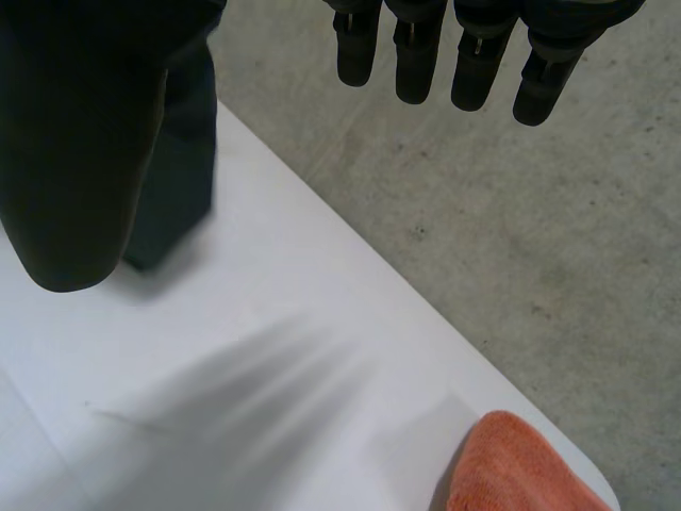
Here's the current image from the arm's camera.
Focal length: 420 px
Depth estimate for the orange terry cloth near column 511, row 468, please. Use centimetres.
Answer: 33.2 centimetres
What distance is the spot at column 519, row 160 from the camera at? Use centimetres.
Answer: 58.9 centimetres
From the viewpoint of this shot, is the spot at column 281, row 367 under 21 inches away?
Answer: yes
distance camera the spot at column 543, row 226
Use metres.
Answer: 0.587 metres
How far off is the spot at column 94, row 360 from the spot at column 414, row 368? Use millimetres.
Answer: 327 millimetres
